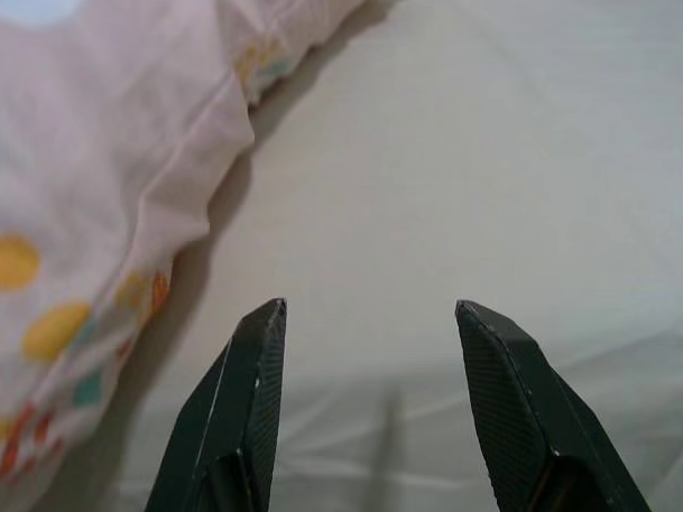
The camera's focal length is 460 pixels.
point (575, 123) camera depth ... 32.9 cm.
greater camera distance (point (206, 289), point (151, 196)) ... Point (206, 289).
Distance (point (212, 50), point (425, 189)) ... 14.6 cm.
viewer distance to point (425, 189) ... 28.5 cm.
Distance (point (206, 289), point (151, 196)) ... 8.2 cm.
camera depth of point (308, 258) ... 25.2 cm.
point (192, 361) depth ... 21.5 cm.
